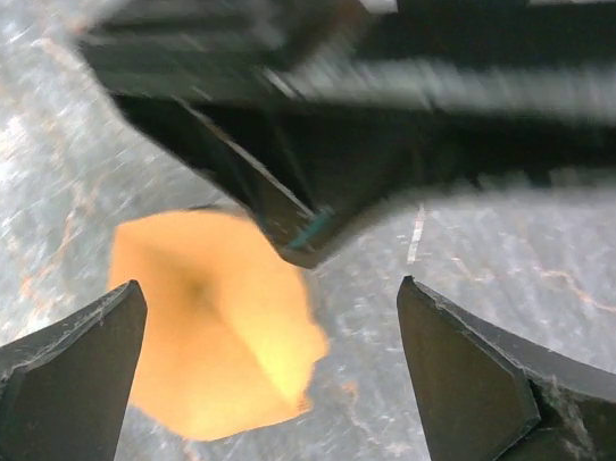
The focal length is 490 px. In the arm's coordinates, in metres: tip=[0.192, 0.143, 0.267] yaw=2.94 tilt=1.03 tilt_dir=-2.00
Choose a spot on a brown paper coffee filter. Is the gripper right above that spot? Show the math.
Brown paper coffee filter: pixel (233, 349)
Where the gripper would land: (186, 289)
Error right in the image ≈ 0.023 m
Error up in the image ≈ -0.033 m
Image right, in the arm's axes = (cos(yaw), sin(yaw)) = (cos(2.94), sin(2.94)) = (-0.980, 0.200)
Image up, in the arm's axes = (-sin(yaw), cos(yaw)) = (-0.200, -0.980)
Move = error right × image right + error up × image up = 0.023 × (-0.980, 0.200) + (-0.033) × (-0.200, -0.980) = (-0.016, 0.037) m
Target = tip + move = (0.192, 0.143) + (-0.016, 0.037) = (0.176, 0.180) m
Distance to move = √((-0.016)² + 0.037²) = 0.040 m
Lined up (within 0.02 m)? 0.040 ≥ 0.02, so no
